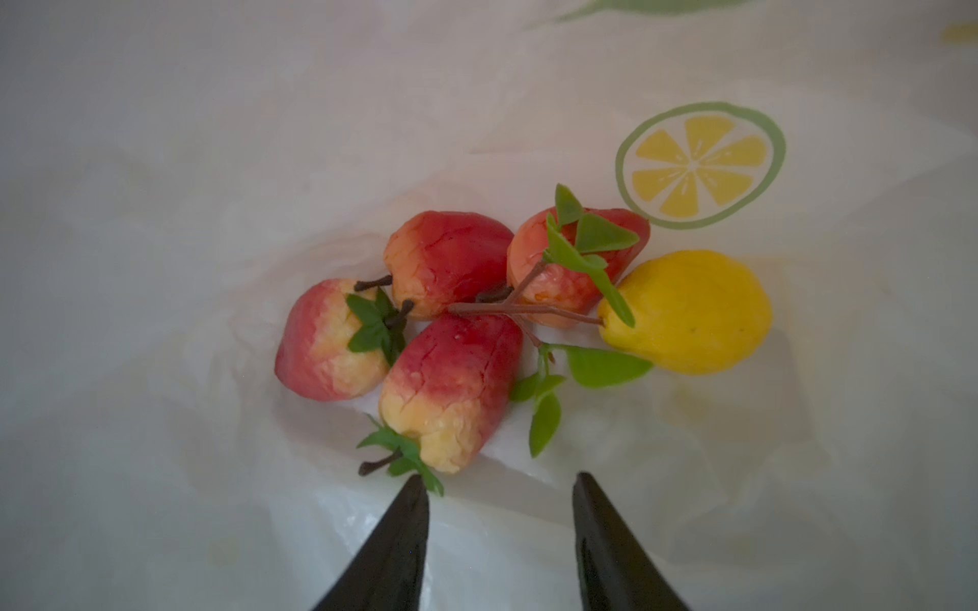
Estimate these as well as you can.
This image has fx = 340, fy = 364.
In the left-right direction, the yellow lemon @ x=698, y=300 is displaced from the claw by 8.0 centimetres right.
The gripper's remaining advance to be level with the yellow lemon @ x=698, y=300 is 5.8 centimetres.
